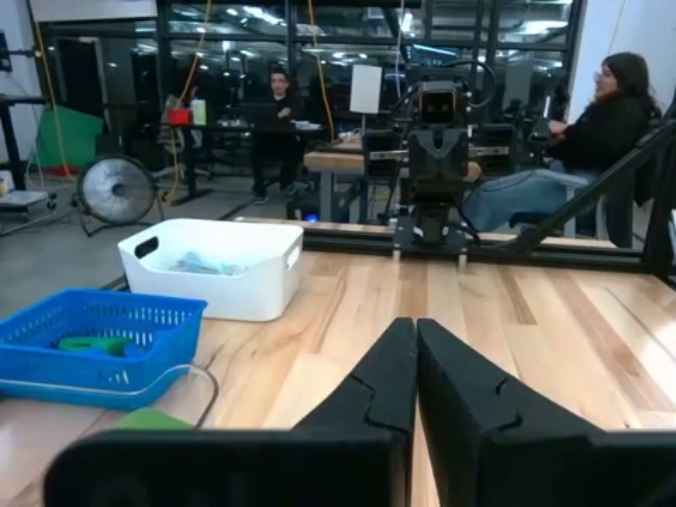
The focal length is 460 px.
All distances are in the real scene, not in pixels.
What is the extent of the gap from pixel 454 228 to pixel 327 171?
4.300ft

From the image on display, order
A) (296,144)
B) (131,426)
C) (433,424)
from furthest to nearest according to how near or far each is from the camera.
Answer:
(296,144), (131,426), (433,424)

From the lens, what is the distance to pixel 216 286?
0.521 meters

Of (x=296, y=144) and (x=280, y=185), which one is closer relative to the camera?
(x=296, y=144)

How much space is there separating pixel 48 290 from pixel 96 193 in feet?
3.991

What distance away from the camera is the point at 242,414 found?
38.0 centimetres

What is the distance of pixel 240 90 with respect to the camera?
441.7 cm

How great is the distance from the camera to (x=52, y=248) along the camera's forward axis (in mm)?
3388

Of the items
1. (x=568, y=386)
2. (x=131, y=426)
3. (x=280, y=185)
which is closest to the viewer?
(x=131, y=426)

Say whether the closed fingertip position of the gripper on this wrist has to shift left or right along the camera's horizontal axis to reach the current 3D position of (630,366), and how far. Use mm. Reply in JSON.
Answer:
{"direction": "right", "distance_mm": 279}

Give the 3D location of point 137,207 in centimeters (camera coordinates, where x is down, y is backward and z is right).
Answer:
(-36.9, -382.0, -161.2)

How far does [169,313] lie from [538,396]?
43.8cm

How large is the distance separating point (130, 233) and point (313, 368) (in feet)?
12.287

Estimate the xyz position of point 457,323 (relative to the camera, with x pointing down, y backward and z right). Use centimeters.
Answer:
(8.3, -53.3, 14.2)

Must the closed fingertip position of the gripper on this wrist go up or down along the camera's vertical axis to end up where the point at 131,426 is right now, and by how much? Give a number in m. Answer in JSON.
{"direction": "down", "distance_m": 0.053}

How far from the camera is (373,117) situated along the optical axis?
2.542 m

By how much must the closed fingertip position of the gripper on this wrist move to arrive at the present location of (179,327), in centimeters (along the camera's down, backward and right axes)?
(4.4, -29.6, -15.5)

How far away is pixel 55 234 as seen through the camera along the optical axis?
12.171ft

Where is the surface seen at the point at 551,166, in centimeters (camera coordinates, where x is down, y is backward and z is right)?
(-39.8, -202.3, 98.3)

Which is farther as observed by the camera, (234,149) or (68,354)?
(234,149)

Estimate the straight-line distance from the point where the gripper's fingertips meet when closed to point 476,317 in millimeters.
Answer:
467

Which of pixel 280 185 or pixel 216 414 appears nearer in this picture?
pixel 216 414

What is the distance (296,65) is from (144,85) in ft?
5.144

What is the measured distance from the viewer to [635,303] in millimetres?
583

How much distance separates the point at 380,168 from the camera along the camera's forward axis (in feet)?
1.950

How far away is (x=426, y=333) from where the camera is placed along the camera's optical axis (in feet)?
0.311

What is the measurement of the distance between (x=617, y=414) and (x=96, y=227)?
4201mm
